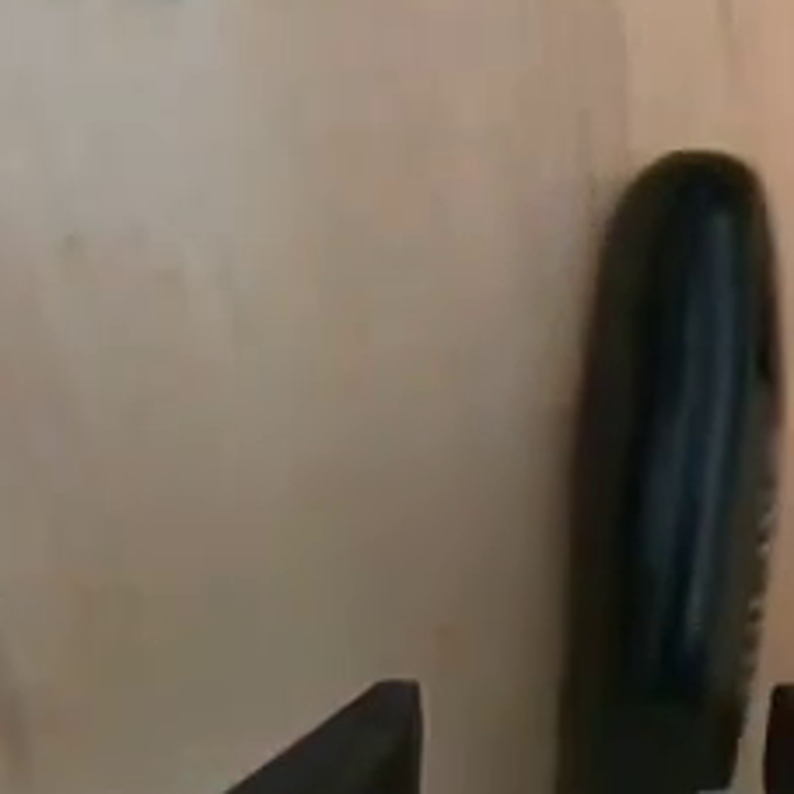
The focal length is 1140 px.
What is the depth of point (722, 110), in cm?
13.8
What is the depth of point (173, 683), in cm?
12.4
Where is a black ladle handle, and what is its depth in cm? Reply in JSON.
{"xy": [673, 564], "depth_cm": 11.9}
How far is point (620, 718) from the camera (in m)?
0.12
